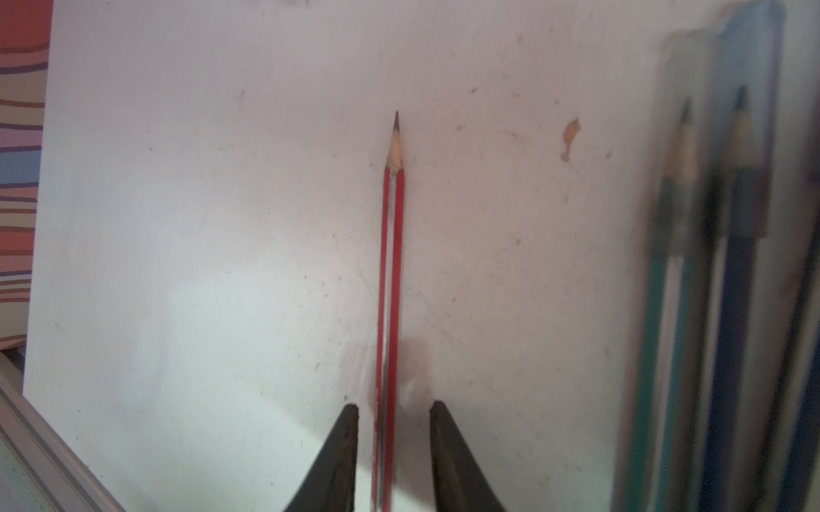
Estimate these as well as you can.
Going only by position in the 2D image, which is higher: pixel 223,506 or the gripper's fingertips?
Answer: the gripper's fingertips
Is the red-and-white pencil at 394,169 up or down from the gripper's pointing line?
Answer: up
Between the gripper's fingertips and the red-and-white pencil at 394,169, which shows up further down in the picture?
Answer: the gripper's fingertips
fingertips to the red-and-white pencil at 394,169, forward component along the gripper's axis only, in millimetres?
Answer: around 39 mm
